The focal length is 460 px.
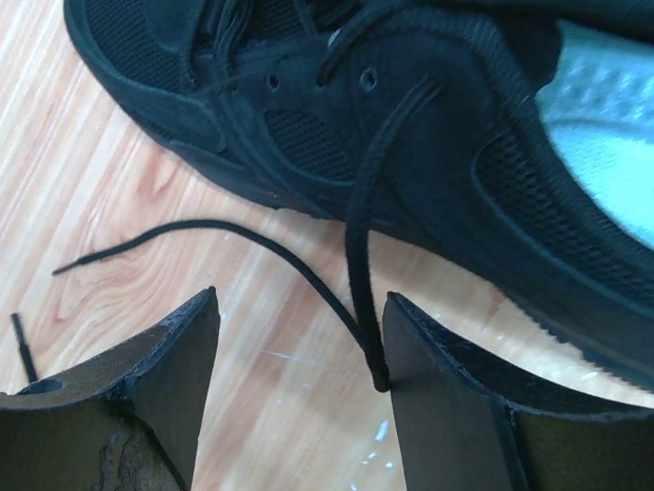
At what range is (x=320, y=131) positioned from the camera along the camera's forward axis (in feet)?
0.364

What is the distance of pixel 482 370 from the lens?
8.8cm

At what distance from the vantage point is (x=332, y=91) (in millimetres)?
103

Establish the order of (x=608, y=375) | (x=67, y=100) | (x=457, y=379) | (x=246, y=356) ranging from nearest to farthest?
(x=457, y=379)
(x=608, y=375)
(x=246, y=356)
(x=67, y=100)

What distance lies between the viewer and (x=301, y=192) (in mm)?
132

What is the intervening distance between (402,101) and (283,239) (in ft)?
0.383

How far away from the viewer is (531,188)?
0.085m

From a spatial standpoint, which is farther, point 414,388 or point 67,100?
point 67,100

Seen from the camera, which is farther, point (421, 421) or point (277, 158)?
point (277, 158)

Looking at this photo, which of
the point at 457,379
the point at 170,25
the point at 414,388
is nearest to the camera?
the point at 457,379

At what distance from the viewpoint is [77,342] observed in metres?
0.223

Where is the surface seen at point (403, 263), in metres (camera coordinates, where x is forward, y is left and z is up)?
(0.185, -0.031, -0.007)

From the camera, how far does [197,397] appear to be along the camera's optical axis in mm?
116

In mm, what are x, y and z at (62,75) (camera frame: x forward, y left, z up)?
(236, 142, 91)

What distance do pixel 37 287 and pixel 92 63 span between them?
13.1cm

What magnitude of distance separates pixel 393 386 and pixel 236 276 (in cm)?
9.6

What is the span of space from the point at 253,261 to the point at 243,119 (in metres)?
0.088

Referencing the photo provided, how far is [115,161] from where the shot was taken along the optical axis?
0.224 metres

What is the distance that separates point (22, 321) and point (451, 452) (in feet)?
0.779

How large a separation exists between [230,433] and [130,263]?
93mm

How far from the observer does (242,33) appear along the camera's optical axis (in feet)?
0.396

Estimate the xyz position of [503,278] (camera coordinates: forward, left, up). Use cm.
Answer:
(10.6, -4.0, -0.8)

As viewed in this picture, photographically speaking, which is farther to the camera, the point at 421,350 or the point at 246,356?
the point at 246,356
